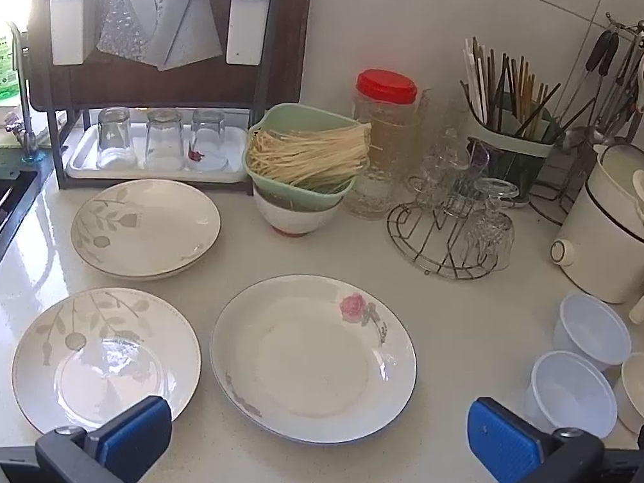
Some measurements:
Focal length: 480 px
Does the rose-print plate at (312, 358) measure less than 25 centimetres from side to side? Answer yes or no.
Yes.

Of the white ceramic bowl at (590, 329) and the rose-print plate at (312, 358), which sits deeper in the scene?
white ceramic bowl

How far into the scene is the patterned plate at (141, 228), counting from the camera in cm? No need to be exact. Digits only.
58

